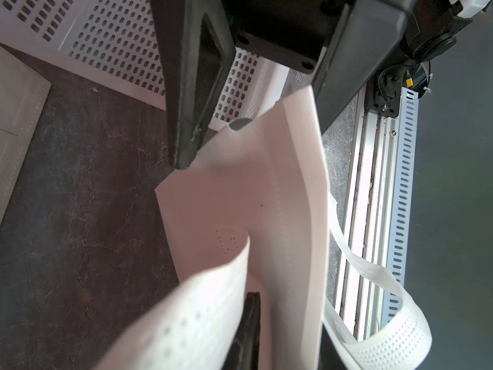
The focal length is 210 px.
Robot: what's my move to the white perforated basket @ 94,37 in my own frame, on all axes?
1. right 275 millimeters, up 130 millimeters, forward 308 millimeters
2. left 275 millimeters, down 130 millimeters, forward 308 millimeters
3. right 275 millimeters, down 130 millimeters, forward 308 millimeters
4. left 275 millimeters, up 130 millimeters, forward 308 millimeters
4
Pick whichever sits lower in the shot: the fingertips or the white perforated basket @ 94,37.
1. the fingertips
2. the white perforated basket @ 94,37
1
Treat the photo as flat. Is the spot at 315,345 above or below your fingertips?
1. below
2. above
1
